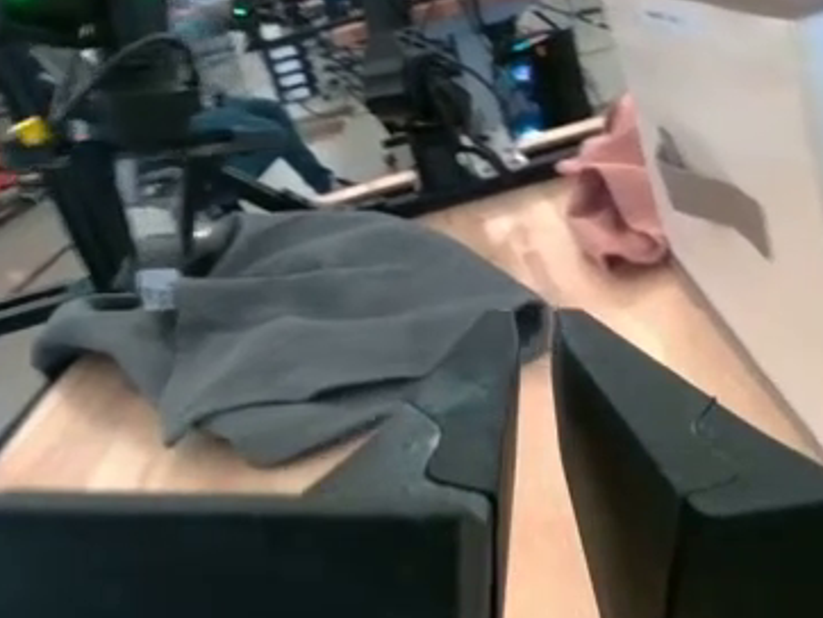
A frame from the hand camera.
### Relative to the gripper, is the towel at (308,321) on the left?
Yes

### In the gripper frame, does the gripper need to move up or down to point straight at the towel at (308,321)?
down

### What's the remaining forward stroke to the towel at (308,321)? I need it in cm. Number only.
36.4

